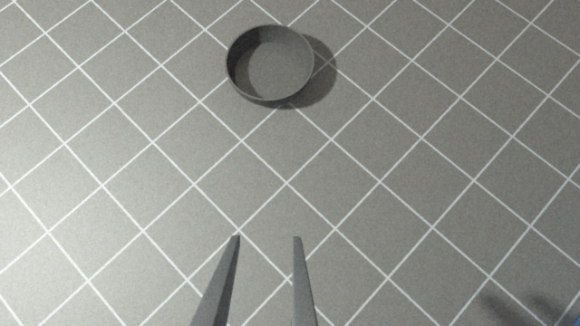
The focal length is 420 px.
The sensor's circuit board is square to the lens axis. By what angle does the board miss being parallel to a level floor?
20 degrees
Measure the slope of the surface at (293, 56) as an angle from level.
1 degree
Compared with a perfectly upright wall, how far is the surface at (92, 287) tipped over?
90 degrees
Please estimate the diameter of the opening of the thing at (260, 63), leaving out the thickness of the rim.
68 mm
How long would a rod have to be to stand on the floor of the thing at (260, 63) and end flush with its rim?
18 mm
